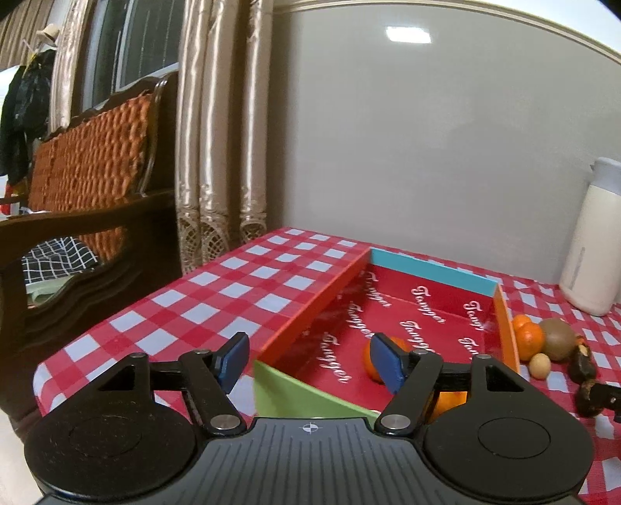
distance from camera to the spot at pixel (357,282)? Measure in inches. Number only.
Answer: 12.9
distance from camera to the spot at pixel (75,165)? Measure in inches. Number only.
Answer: 31.2
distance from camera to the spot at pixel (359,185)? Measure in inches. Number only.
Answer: 22.7
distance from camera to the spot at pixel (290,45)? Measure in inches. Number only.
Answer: 20.4
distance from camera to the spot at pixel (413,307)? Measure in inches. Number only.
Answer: 13.2
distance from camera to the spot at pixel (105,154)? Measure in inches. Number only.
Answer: 26.1
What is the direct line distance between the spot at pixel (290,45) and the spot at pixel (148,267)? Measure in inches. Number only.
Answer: 25.0
